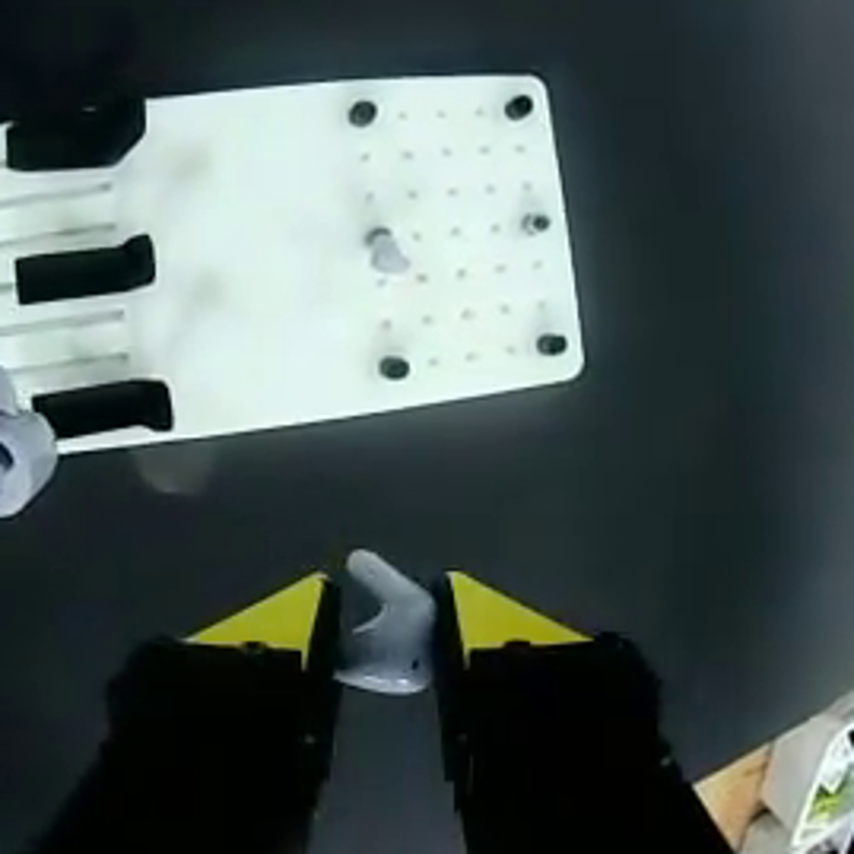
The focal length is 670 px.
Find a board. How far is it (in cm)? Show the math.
Position in the image: (458, 138)
Edges: (246, 91), (285, 425)
Apparent size = sqrt((285 - 246)^2 + (425 - 91)^2) = 336 px
Physical size: about 15.7 cm
Depth = focal length * physical size / apparent size = 670 * 15.7 / 336 = 31.3 cm
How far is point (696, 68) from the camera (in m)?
0.357
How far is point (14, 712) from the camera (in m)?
0.273
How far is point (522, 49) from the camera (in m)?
0.330
